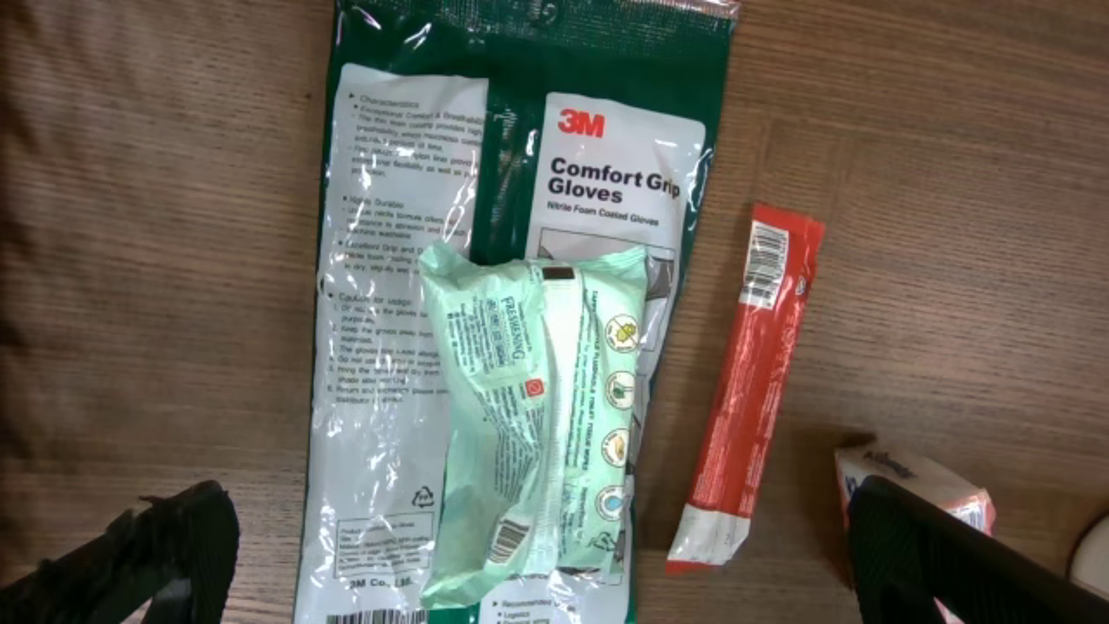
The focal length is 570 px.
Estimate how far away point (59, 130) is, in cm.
19.2
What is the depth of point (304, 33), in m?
0.197
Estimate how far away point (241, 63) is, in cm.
19.6
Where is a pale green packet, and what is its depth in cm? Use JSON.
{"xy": [532, 319], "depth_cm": 18.0}
